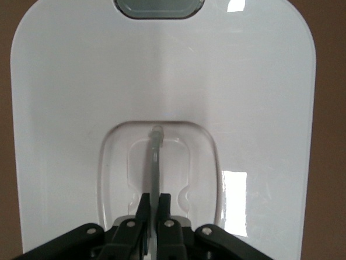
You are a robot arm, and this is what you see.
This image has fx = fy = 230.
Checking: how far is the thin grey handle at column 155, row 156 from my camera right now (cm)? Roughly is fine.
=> 21 centimeters
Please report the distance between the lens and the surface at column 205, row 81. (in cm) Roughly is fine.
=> 22 centimeters
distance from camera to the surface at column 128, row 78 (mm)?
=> 228 millimeters
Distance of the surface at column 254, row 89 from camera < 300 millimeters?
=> yes
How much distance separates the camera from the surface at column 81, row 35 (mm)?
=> 220 millimeters
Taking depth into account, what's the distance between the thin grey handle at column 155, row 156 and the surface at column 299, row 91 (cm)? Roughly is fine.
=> 15 centimeters
